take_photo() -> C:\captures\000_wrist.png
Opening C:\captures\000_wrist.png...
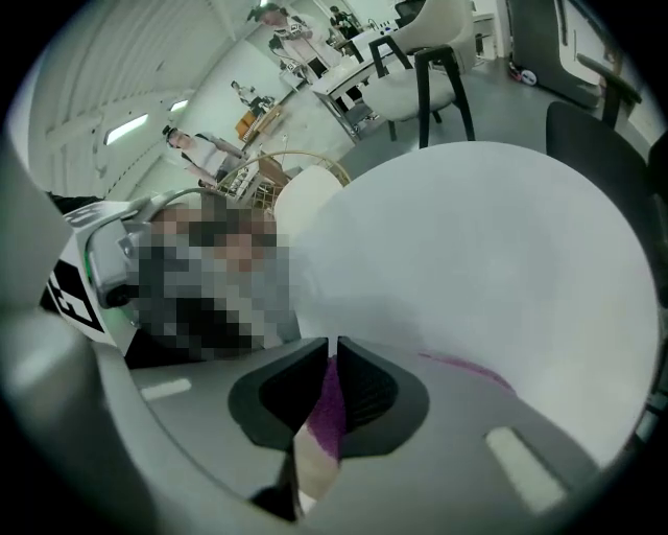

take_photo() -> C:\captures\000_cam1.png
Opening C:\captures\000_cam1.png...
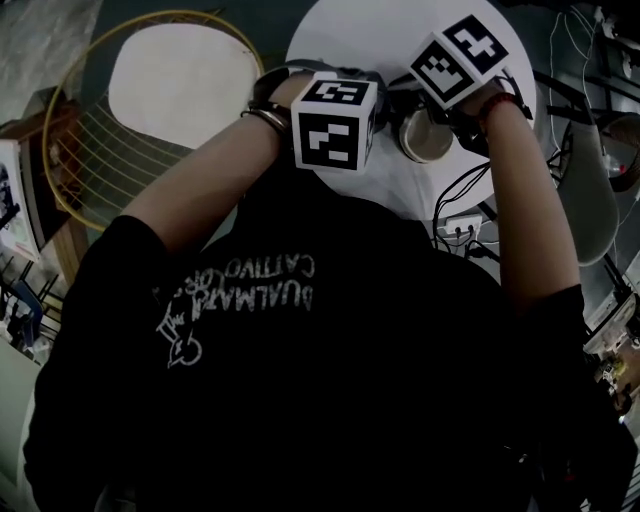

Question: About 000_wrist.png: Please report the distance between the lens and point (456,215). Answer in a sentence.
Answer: The z-distance from the camera to point (456,215) is 111 mm.

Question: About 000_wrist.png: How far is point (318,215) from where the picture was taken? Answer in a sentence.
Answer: The depth of point (318,215) is 211 mm.

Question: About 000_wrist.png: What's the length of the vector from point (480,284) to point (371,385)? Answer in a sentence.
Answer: Taking depth into account, point (480,284) and point (371,385) are 105 mm apart.

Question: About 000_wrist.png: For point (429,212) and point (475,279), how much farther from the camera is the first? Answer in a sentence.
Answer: The depth of point (429,212) exceeds that of point (475,279) by 30 mm.

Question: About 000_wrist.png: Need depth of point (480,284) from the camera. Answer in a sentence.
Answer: Point (480,284) appears at a camera distance of 93 mm.

